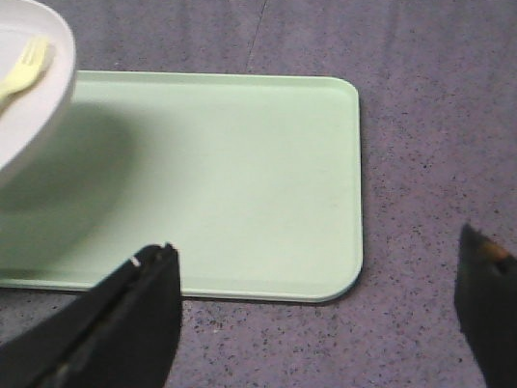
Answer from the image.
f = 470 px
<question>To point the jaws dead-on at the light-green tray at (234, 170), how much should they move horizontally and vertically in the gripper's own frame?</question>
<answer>67 millimetres left, 96 millimetres down.</answer>
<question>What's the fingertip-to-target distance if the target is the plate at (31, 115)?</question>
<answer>304 millimetres.</answer>
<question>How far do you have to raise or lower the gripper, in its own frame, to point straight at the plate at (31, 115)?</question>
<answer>29 millimetres down.</answer>
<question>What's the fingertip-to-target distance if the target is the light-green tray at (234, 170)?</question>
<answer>308 millimetres.</answer>
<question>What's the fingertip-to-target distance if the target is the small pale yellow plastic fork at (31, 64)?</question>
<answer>347 millimetres.</answer>
